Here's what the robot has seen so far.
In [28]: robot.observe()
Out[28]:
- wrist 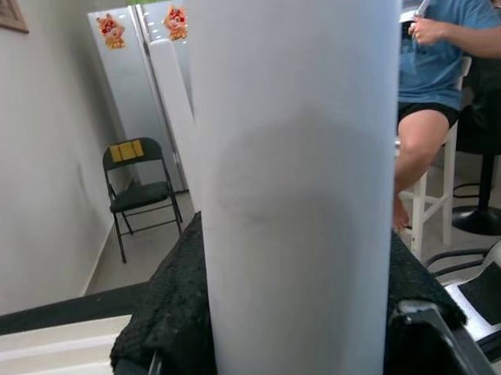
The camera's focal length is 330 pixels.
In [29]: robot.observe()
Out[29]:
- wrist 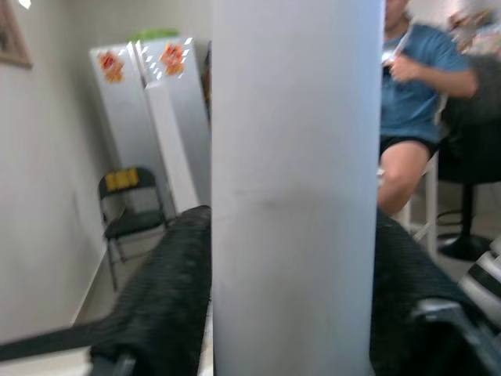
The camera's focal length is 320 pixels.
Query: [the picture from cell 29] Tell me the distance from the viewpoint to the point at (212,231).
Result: 6.5 cm
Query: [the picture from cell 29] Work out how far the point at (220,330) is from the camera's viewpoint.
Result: 6.5 cm
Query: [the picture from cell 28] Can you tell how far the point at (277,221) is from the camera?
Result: 5.9 cm
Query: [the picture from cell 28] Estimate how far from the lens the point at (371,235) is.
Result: 6.2 cm
